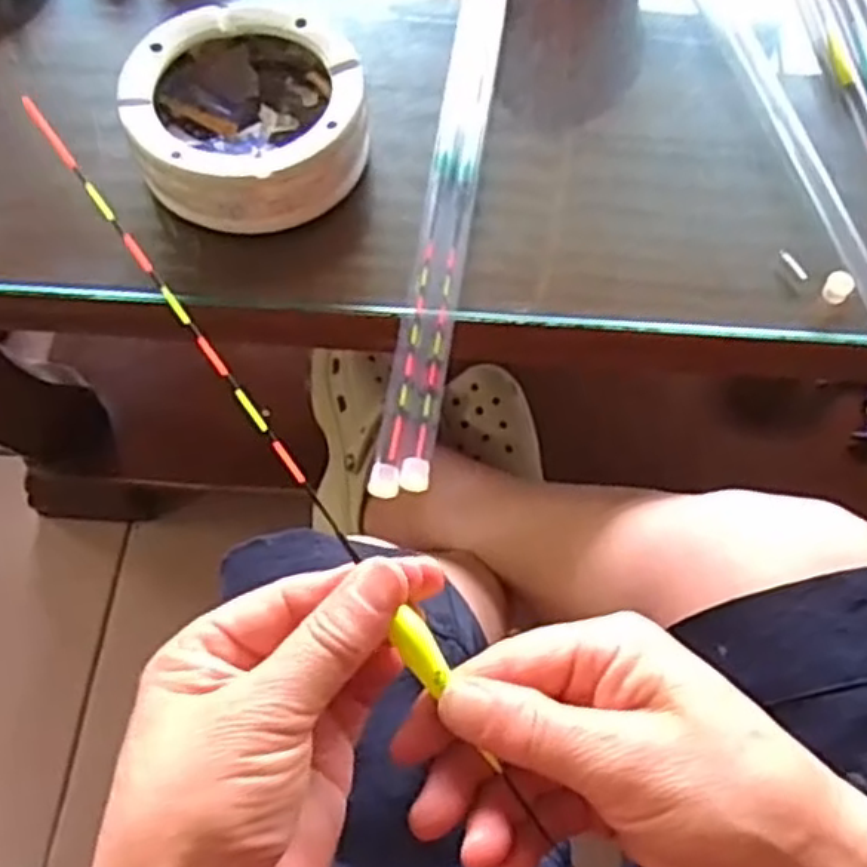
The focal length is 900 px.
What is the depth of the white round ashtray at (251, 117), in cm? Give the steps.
Edges: (118, 118), (368, 118)
Actual size ~ 15.5 cm
Size in the image = 368 - 118 = 250 px
Distance from the camera = focal length * actual size / size in the image = 900 * 15.5 / 250 = 55.8 cm
